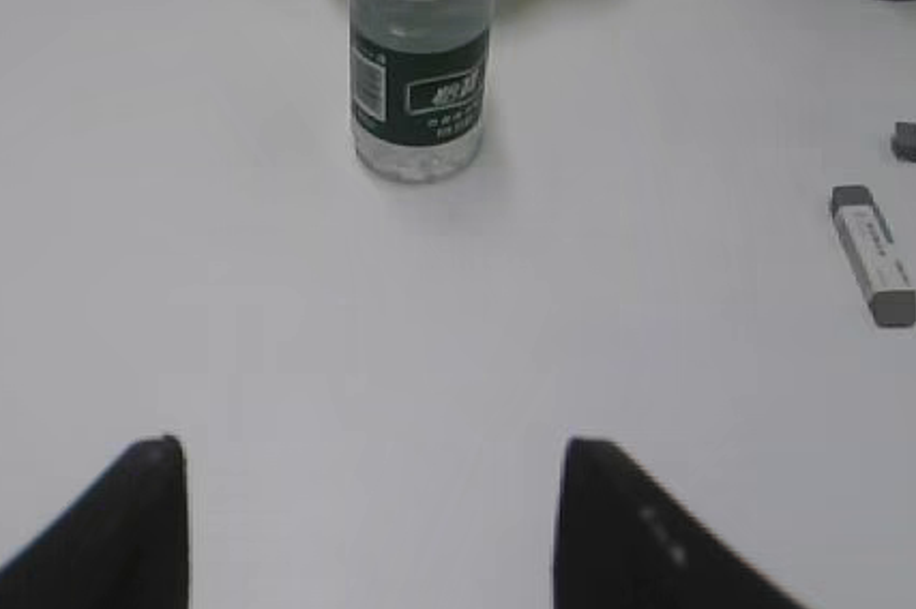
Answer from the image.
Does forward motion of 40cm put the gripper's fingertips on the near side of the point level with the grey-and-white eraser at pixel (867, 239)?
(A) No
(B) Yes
(A) No

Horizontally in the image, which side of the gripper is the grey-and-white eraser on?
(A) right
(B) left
(A) right

